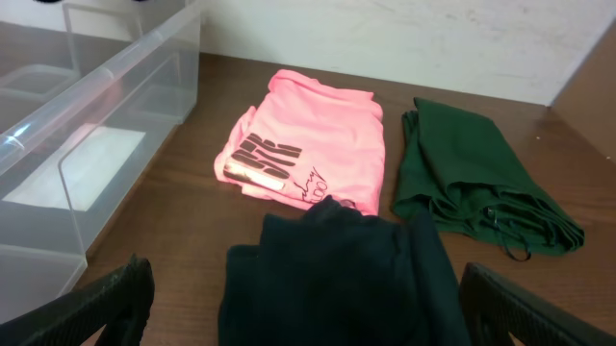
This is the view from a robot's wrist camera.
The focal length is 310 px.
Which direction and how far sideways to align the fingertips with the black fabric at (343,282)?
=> 2.9 centimetres right
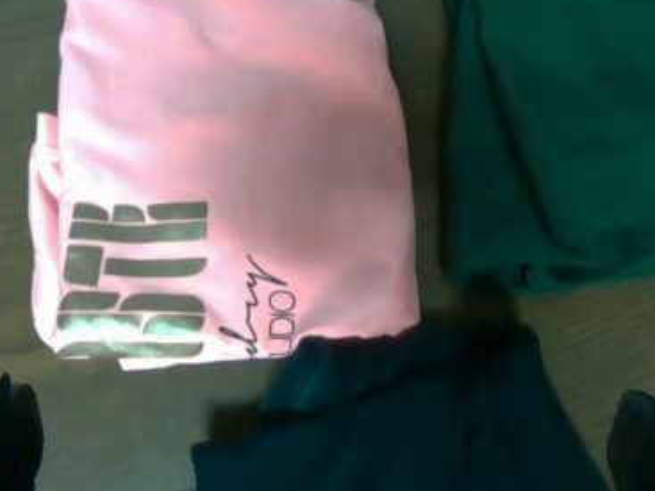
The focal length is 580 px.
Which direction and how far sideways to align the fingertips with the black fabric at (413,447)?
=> 3.7 centimetres right
